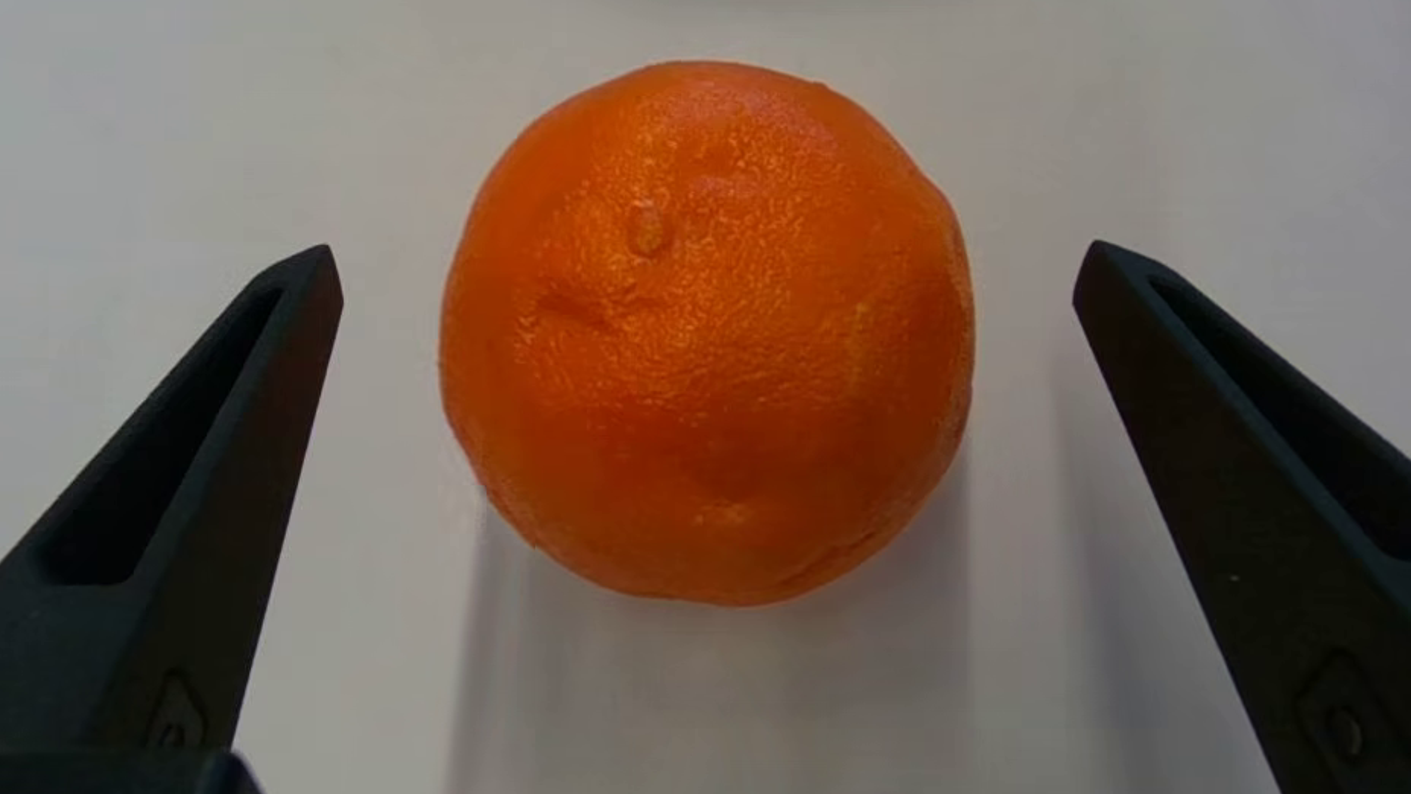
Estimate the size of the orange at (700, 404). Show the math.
Physical span ≈ 6.8 cm
Edges: (679, 598), (737, 64)
Apparent span = √((737 − 679)² + (598 − 64)²) = 537 px
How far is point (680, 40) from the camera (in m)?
0.207
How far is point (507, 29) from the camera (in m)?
0.215
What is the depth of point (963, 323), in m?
0.121
